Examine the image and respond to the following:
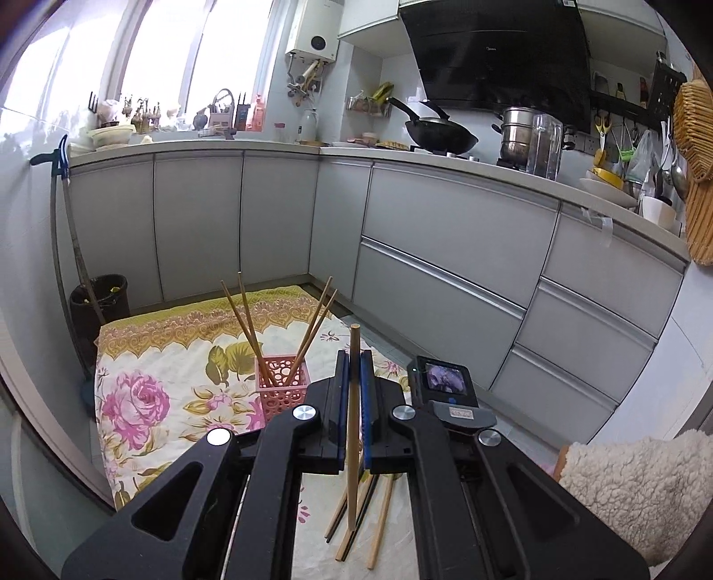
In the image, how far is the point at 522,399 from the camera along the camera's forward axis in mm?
722

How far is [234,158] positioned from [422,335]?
1063 mm

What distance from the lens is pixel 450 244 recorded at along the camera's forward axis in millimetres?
846

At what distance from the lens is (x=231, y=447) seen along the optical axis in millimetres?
63

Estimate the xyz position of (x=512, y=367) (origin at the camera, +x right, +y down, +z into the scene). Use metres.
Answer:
(0.488, 0.237, 0.743)

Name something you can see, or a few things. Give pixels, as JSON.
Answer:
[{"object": "black bin", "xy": [116, 303]}, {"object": "pink perforated holder", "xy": [282, 387]}, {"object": "wooden chopstick", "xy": [353, 401]}, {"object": "fleece-covered seat", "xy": [637, 486]}]

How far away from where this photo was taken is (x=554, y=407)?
0.634 m

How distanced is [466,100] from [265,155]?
3.396 ft

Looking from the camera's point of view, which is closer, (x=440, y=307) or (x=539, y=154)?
(x=539, y=154)

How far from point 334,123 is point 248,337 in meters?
1.609

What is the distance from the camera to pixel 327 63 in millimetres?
1396

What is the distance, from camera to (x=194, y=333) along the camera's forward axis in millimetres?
536

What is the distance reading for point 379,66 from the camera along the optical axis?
4.674ft

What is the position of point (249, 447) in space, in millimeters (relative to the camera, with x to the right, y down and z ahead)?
(-31, 45, 67)

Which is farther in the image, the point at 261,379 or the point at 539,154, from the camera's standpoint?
the point at 539,154

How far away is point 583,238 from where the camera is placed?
51.7 centimetres

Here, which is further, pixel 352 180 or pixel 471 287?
pixel 352 180

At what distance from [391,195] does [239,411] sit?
0.876 meters
